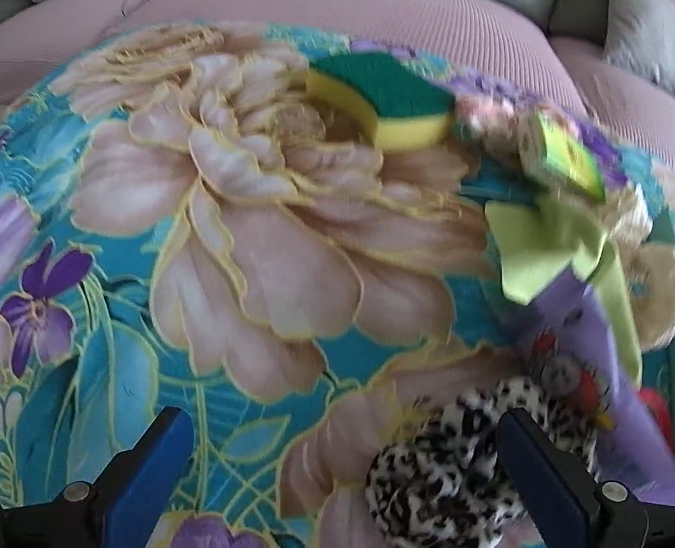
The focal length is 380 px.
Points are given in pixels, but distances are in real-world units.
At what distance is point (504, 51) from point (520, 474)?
0.496 metres

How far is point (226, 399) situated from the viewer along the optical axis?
14.0 centimetres

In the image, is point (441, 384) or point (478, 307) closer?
point (441, 384)

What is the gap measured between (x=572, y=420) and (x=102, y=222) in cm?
23.6

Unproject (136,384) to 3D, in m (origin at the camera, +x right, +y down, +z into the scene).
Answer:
(-0.083, 0.044, 0.137)

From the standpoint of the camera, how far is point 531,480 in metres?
0.080

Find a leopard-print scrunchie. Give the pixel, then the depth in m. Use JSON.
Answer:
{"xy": [444, 494], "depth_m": 0.105}

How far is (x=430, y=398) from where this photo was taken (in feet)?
0.480

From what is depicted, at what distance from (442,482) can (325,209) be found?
14.1 cm

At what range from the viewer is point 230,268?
0.577ft

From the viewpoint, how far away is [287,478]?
0.405ft

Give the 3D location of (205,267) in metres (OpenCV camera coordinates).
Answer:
(-0.062, -0.004, 0.175)

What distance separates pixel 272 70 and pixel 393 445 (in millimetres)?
283

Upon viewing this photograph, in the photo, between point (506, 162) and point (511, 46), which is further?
point (511, 46)

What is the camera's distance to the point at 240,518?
11.2 cm

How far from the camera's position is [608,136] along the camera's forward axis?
0.303 metres

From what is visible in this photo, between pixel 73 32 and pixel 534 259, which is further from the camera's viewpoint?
pixel 73 32

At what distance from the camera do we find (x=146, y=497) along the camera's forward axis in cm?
7.2
